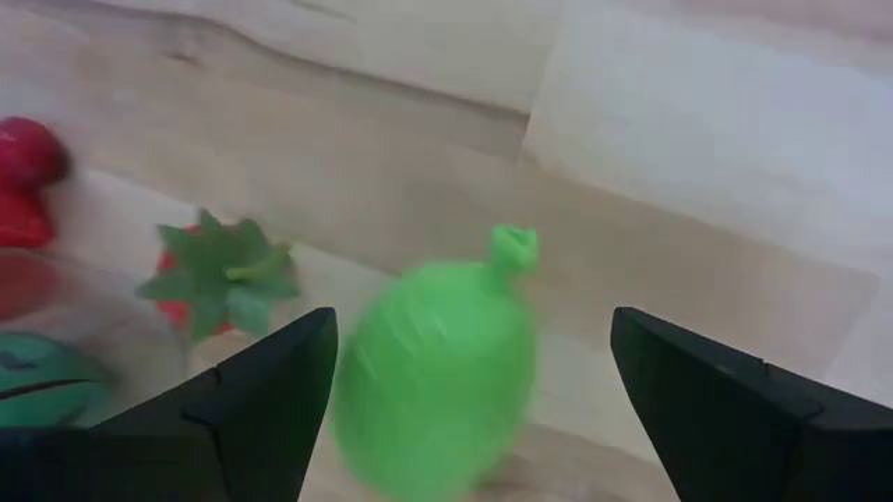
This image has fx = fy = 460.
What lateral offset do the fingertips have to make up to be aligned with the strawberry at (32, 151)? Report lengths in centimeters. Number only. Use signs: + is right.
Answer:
-14.2
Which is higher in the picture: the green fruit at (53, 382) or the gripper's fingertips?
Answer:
the gripper's fingertips
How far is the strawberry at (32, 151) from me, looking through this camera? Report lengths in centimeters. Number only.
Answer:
14.3
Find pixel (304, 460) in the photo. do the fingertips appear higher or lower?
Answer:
higher
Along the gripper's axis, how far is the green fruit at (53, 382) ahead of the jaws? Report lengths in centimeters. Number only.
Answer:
2.7
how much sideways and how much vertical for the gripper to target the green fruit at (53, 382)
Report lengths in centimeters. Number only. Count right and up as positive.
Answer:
[-13.9, -3.8]
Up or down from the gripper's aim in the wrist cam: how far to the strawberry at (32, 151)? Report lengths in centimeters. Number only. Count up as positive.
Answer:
+3.4
